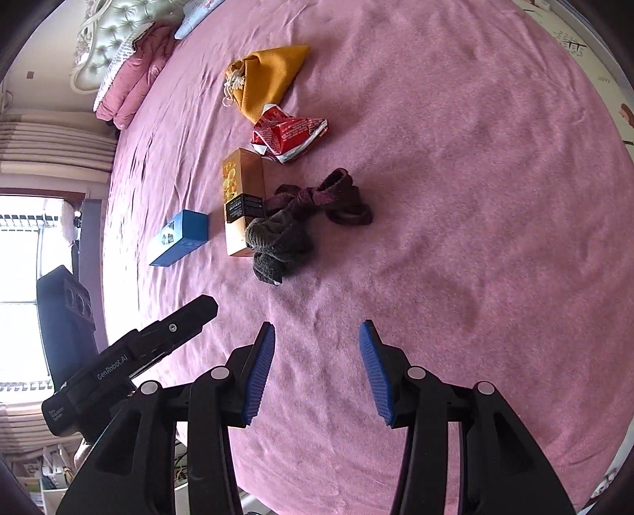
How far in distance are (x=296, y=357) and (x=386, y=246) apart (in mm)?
145

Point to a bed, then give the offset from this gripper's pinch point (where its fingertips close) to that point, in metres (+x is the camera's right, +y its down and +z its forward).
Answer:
[456,166], offset (0.113, -0.117, 0.032)

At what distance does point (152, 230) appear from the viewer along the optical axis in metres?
0.49

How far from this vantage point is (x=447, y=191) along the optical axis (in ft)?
0.55

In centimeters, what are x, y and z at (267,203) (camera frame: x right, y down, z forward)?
(-4.9, -6.5, 24.1)

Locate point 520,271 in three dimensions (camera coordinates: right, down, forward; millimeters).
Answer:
(154, 4, 135)

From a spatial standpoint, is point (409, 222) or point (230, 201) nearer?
point (409, 222)

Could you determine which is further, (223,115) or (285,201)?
(223,115)

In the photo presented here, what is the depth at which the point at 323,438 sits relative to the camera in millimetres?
224

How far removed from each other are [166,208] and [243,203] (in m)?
0.32

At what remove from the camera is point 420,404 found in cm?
6.2

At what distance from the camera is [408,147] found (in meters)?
0.18

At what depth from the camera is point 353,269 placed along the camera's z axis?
212 millimetres

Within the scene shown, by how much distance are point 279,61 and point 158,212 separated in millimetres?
428

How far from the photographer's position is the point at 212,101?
0.36 metres

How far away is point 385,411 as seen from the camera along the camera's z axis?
0.233 feet

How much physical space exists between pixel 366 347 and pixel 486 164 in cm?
16.9

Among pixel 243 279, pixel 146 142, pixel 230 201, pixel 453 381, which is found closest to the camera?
pixel 453 381
